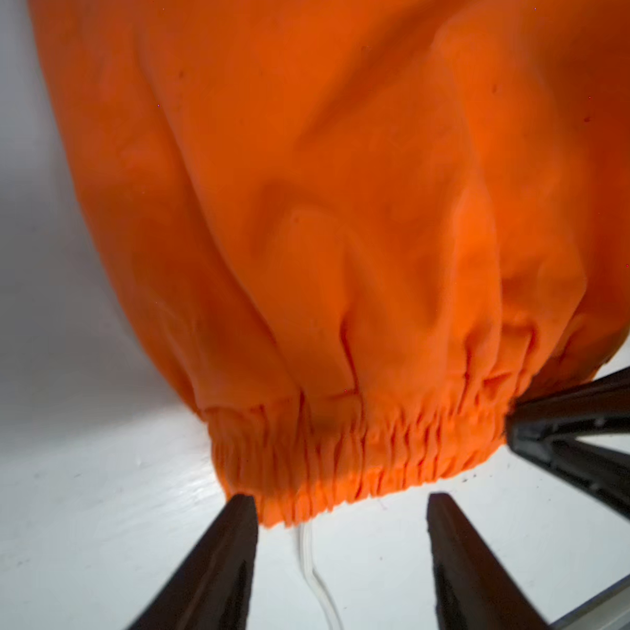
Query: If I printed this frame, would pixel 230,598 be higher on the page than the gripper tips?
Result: no
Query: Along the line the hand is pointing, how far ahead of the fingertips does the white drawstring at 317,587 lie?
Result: 3.3 centimetres
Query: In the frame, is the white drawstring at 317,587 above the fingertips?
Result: no
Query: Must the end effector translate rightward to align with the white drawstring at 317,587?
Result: no
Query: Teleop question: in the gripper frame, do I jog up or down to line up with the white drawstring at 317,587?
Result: down
